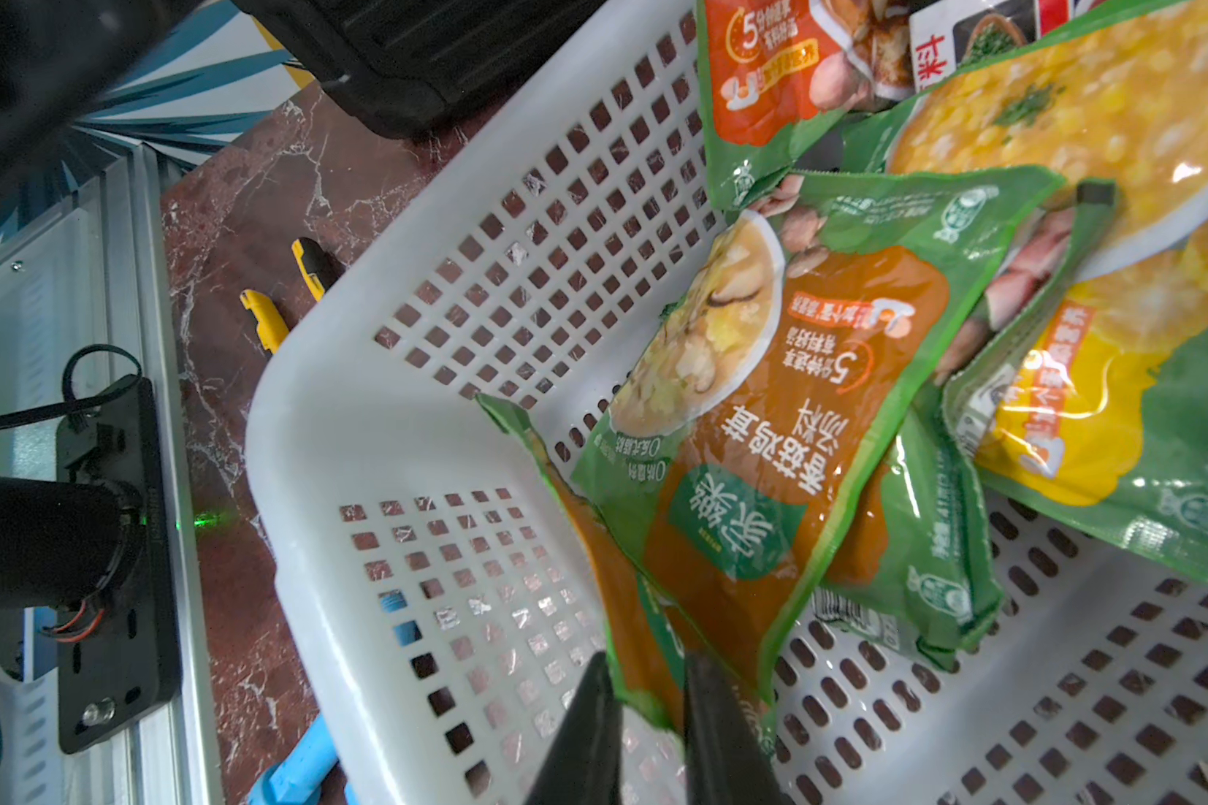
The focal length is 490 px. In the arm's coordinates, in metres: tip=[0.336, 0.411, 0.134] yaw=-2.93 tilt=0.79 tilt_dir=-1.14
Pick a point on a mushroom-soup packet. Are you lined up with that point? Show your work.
Mushroom-soup packet: pixel (758, 421)
Going straight down, the gripper lands at: (652, 677)
Error right in the picture ≈ 0.023 m
Error up in the picture ≈ 0.059 m
Picture right, in the arm's axes = (cos(yaw), sin(yaw)) = (cos(-2.93), sin(-2.93)) = (-0.978, -0.210)
Picture up, in the arm's axes = (-sin(yaw), cos(yaw)) = (0.210, -0.978)
Move = error right × picture right + error up × picture up = 0.023 × (-0.978, -0.210) + 0.059 × (0.210, -0.978) = (-0.010, -0.063) m
New position = tip + move = (0.336, 0.411) + (-0.010, -0.063) = (0.326, 0.348) m
Length of the move = √((-0.010)² + (-0.063)²) = 0.064 m
Lined up (within 0.02 m)? 0.064 ≥ 0.02, so no
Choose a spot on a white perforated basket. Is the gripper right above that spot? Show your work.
White perforated basket: pixel (326, 451)
Going straight down, the gripper lands at: (652, 677)
Error right in the picture ≈ -0.118 m
Error up in the picture ≈ 0.051 m
Picture right, in the arm's axes = (cos(yaw), sin(yaw)) = (cos(-2.93), sin(-2.93)) = (-0.978, -0.210)
Picture up, in the arm's axes = (-sin(yaw), cos(yaw)) = (0.210, -0.978)
Move = error right × picture right + error up × picture up = -0.118 × (-0.978, -0.210) + 0.051 × (0.210, -0.978) = (0.126, -0.025) m
New position = tip + move = (0.336, 0.411) + (0.126, -0.025) = (0.462, 0.386) m
Length of the move = √(0.126² + (-0.025)²) = 0.128 m
Lined up (within 0.02 m)? 0.128 ≥ 0.02, so no
